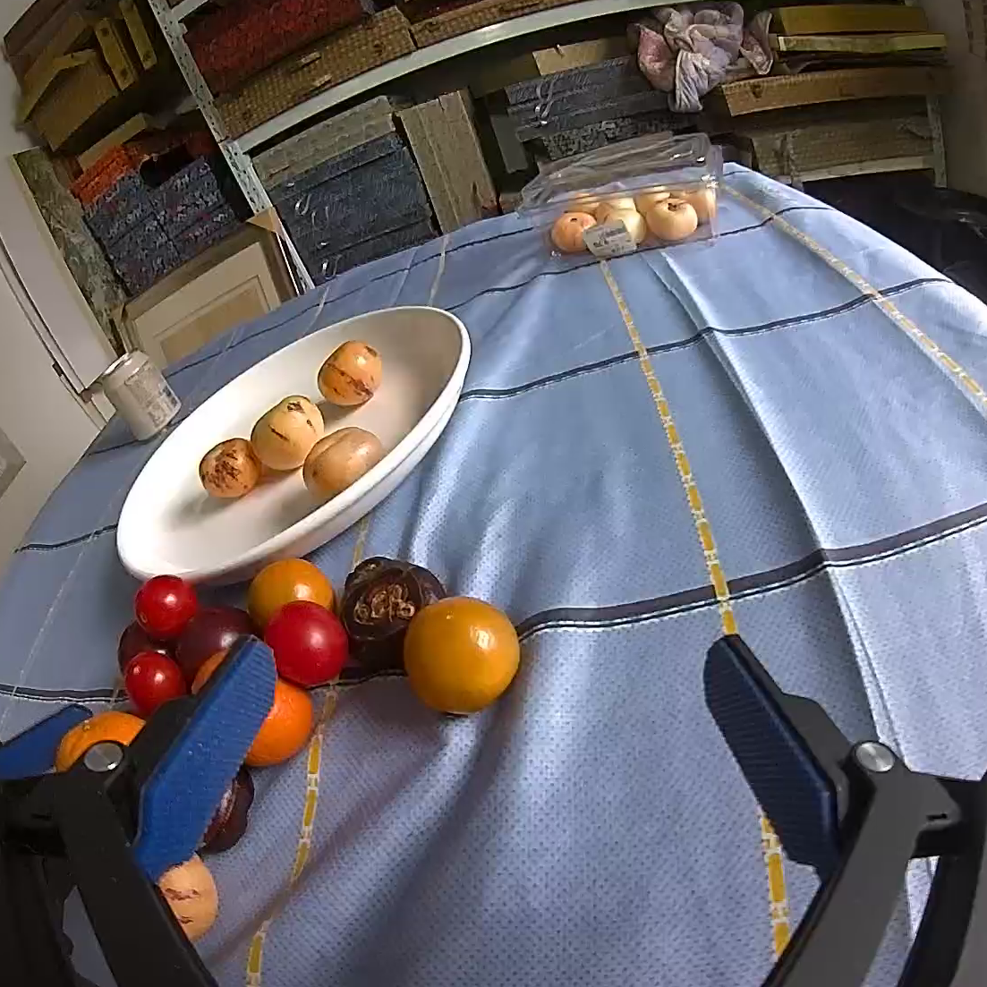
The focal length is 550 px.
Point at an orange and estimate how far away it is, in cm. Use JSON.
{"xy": [459, 647], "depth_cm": 16.3}
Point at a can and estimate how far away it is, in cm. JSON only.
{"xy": [131, 380], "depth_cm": 47.3}
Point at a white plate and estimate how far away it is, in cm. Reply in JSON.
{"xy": [191, 534], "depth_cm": 31.0}
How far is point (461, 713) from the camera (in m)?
0.17
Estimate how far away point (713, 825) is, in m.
0.12
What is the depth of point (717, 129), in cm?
103.7
